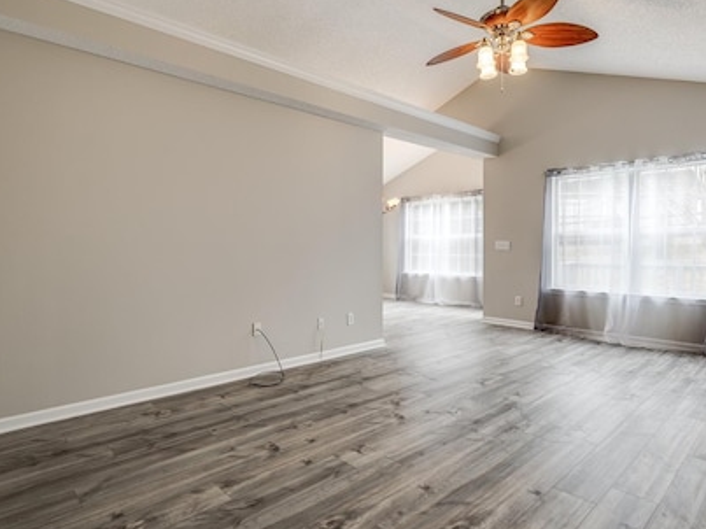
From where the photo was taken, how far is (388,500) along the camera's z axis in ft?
6.65

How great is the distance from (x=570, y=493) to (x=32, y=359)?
3.10 meters

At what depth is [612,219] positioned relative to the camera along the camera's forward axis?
5190 mm

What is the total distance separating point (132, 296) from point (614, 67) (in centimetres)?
501

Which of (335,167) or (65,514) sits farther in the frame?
(335,167)

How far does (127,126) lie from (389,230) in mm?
6765

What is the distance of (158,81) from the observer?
3346mm

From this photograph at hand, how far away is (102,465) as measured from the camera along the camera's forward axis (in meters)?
2.41

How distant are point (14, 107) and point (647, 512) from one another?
3.93 metres

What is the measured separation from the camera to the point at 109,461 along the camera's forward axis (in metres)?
2.45

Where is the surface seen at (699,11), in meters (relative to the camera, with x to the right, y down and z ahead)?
(2.22, -1.62, 2.77)

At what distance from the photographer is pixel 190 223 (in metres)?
3.56

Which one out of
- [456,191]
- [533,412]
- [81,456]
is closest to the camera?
[81,456]

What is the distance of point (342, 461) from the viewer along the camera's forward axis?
2.39 m

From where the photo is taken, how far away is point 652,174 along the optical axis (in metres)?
4.85

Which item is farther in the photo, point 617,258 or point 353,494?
point 617,258

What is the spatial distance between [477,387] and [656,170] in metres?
3.32

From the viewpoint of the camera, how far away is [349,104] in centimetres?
435

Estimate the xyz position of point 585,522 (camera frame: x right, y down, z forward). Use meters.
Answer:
(0.94, 1.04, 1.83)

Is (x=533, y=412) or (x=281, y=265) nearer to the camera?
(x=533, y=412)

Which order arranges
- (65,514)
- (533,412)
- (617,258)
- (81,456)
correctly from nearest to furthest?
(65,514) → (81,456) → (533,412) → (617,258)

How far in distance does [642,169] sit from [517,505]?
442 centimetres

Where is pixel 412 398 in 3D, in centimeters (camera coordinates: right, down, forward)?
(44, 98, 335)
